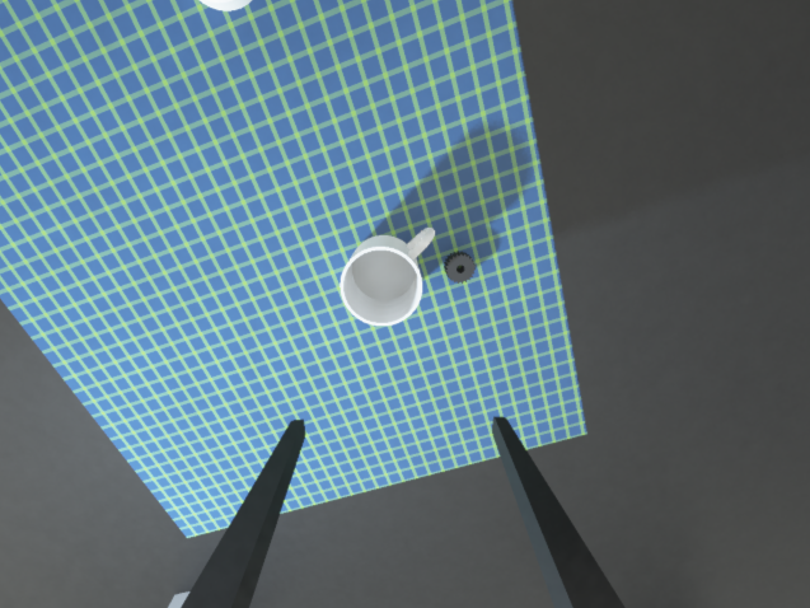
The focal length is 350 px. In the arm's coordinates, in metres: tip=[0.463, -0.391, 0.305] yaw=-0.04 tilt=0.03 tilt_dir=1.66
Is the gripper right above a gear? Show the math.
Gear: pixel (463, 270)
Spot straight below the gripper: (397, 246)
Error right in the image ≈ 0.081 m
Error up in the image ≈ -0.027 m
Image right, in the arm's axes = (cos(yaw), sin(yaw)) = (cos(-0.04), sin(-0.04)) = (0.999, -0.040)
Image up, in the arm's axes = (-sin(yaw), cos(yaw)) = (0.040, 0.999)
Move = error right × image right + error up × image up = 0.081 × (0.999, -0.040) + (-0.027) × (0.040, 0.999) = (0.080, -0.030) m
Goal = tip + move = (0.463, -0.391) + (0.080, -0.030) = (0.543, -0.421) m
Distance to move = √(0.080² + (-0.030)²) = 0.085 m
Lined up (within 0.02 m)? 0.085 ≥ 0.02, so no
